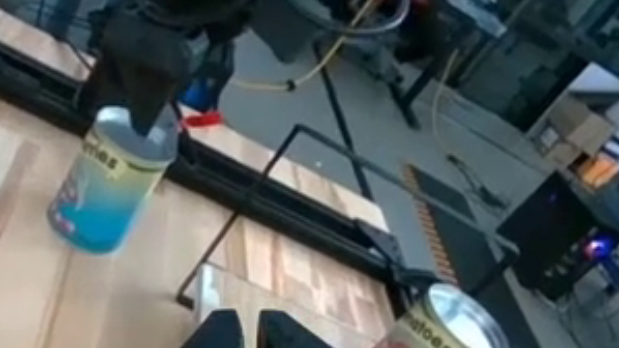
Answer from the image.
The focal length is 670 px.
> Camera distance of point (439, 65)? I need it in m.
4.73 m from the camera.
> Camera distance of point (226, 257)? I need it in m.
0.63 m from the camera.
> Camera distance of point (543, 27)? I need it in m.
4.52 m from the camera.
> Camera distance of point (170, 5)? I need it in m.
0.38 m from the camera.
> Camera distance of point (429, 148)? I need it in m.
4.55 m from the camera.
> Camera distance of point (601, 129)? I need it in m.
4.41 m from the camera.
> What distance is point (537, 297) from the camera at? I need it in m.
Looks like 3.57 m.
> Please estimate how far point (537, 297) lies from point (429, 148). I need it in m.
Around 1.32 m, point to point.
